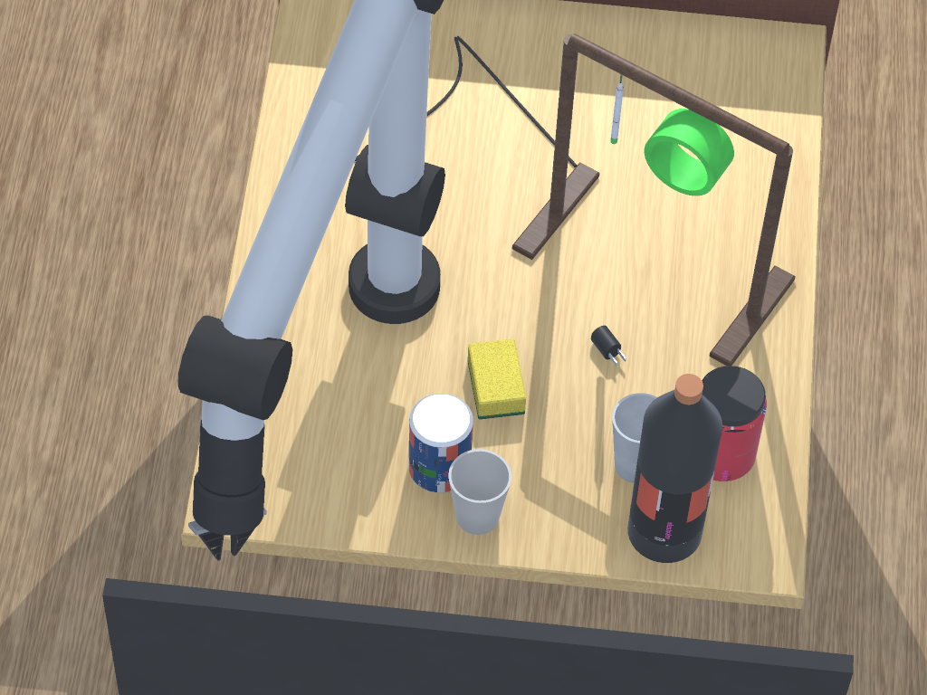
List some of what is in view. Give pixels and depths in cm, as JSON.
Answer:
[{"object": "plug", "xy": [606, 343], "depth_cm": 339.3}, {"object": "can", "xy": [437, 439], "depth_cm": 321.2}]

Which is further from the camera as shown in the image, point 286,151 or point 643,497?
point 286,151

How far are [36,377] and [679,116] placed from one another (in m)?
1.441

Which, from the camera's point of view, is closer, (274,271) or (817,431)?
(274,271)

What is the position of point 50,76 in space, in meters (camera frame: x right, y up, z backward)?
(-0.686, 0.450, -4.630)

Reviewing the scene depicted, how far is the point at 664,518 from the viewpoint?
3171 mm

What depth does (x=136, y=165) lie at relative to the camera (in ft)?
14.863

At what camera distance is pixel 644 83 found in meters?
3.222

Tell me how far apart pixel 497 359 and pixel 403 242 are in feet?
0.598

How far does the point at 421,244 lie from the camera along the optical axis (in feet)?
11.080

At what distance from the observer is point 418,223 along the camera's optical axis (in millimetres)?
3261

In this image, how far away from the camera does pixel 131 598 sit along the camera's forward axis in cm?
278.3

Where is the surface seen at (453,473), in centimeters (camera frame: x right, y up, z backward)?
(-1.2, -14.6, -322.0)

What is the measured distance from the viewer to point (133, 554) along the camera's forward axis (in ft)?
13.529

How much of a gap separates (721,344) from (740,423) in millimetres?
222

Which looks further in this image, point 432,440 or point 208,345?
point 432,440

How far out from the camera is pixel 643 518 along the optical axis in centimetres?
319.7

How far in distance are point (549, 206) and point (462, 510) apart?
1.588 ft
